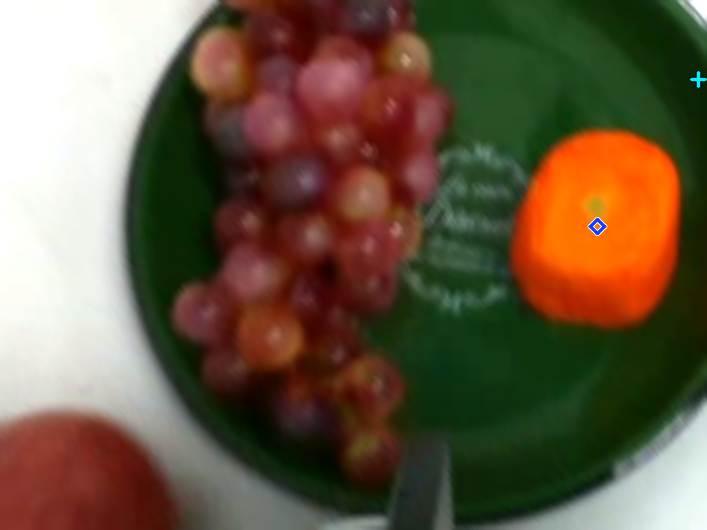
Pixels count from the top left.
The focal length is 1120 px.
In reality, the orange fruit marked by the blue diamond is 5.3 centimetres wide.
